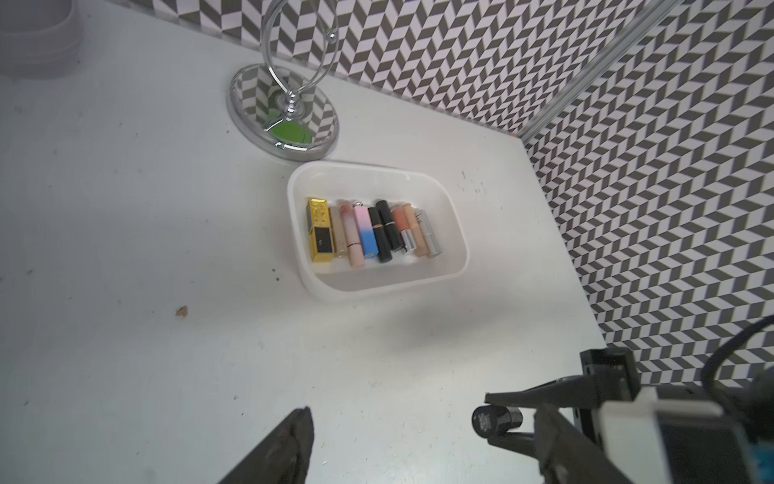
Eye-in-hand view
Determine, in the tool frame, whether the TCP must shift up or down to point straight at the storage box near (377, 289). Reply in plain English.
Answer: Shift down.
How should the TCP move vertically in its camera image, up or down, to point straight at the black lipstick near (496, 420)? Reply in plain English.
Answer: Down in the wrist-cam view.
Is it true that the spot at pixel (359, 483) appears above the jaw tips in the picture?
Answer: Nope.
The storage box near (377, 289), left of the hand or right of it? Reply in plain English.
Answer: My answer: left.
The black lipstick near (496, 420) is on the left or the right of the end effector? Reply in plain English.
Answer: Hmm, right.
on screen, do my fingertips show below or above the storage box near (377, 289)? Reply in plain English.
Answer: The fingertips appear below the storage box near (377, 289) in the photo.
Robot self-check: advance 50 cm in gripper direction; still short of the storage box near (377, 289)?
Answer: Nope
